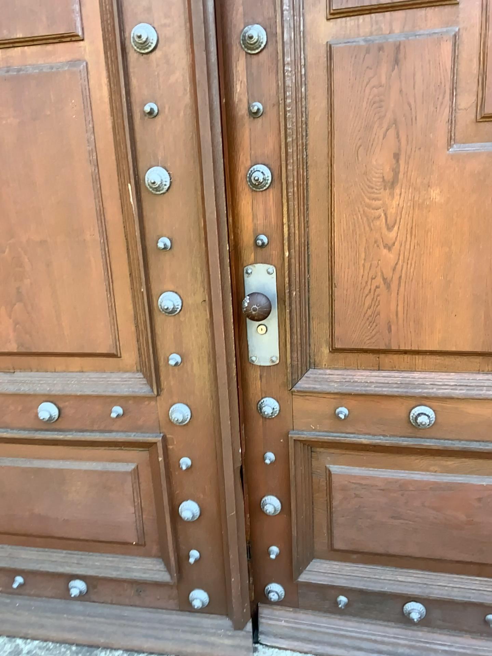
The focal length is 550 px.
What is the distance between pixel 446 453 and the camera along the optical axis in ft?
4.58

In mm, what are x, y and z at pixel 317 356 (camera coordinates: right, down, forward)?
(191, 93, 1431)

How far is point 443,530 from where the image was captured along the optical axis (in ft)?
4.79

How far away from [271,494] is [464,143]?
40.8 inches

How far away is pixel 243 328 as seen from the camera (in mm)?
1441

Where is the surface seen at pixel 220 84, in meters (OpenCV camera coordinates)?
(-0.05, -0.53, 1.22)

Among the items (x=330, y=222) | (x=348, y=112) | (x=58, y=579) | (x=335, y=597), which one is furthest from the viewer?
(x=58, y=579)

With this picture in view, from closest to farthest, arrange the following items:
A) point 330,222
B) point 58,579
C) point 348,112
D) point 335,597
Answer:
point 348,112, point 330,222, point 335,597, point 58,579

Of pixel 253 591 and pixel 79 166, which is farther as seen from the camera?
pixel 253 591

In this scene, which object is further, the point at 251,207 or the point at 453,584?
the point at 453,584

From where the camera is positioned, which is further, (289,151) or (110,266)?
(110,266)

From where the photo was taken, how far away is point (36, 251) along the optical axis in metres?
1.42

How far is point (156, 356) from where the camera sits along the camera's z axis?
1445mm

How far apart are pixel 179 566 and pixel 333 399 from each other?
68 cm

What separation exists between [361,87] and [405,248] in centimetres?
38

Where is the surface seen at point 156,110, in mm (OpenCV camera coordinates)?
(-206, -489, 1267)

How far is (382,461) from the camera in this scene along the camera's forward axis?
4.78 ft

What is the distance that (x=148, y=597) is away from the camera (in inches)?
64.8

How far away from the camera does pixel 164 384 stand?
1458 mm

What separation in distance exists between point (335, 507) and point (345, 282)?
2.09 feet

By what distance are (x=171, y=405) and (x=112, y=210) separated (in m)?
0.53

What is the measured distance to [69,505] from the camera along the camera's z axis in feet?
5.32

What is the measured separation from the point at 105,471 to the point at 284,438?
53cm
